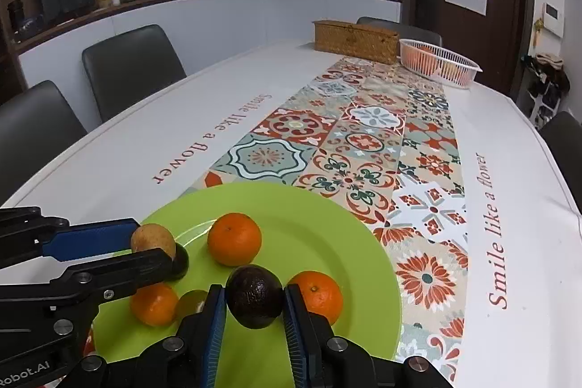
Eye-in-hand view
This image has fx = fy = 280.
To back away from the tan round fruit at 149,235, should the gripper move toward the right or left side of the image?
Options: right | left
right
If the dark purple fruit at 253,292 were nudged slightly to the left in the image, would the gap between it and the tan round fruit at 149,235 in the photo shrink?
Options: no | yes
yes
